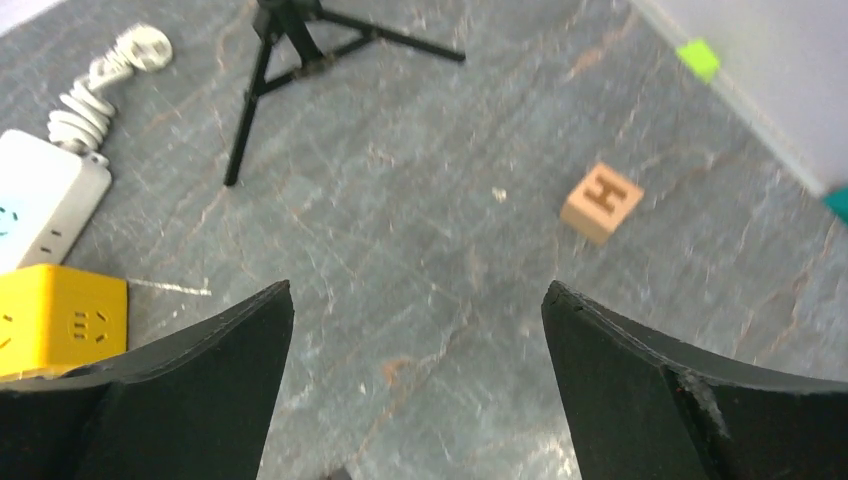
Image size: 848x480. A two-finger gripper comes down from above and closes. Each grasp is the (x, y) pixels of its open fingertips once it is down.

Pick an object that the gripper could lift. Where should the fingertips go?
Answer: [[561, 185], [632, 238]]

